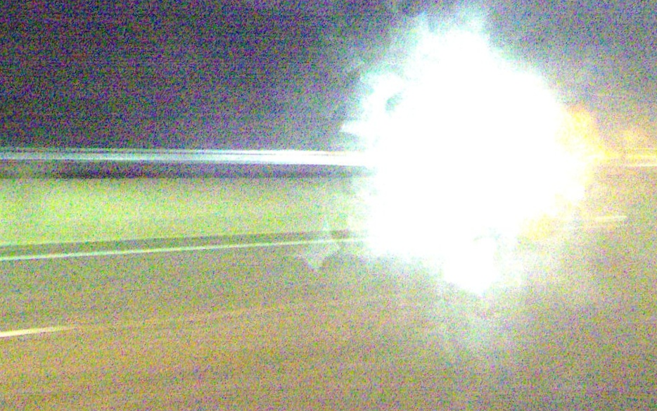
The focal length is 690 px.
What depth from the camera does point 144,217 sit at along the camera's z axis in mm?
11199

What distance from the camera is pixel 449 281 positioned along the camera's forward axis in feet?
25.4

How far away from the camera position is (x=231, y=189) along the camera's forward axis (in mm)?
11927

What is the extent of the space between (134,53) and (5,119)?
7699mm

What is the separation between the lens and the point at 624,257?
937cm

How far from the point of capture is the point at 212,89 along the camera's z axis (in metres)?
42.5

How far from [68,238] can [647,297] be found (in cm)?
793

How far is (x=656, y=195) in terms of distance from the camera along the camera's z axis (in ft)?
56.3

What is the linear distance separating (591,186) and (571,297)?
998 cm

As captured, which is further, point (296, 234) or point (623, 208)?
point (623, 208)

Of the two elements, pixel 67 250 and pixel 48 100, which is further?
pixel 48 100

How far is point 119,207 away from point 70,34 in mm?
29702

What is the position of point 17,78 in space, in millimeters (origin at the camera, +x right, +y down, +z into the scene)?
(-16413, -6461, 36695)

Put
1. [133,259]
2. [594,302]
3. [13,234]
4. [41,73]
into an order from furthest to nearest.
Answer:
1. [41,73]
2. [13,234]
3. [133,259]
4. [594,302]

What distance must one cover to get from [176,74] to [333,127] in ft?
36.2

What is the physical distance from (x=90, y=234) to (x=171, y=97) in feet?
108

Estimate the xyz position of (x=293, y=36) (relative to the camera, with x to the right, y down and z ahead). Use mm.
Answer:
(-2553, -11810, 49618)

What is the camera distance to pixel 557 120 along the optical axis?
107 feet

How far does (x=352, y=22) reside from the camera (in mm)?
62281

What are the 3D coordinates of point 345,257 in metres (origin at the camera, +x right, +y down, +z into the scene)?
(0.22, 0.66, 9.35)

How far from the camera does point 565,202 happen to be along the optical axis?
1573 cm

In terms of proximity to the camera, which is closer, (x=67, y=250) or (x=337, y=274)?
(x=337, y=274)

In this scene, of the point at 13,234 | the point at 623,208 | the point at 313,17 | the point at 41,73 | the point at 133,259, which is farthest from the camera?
the point at 313,17
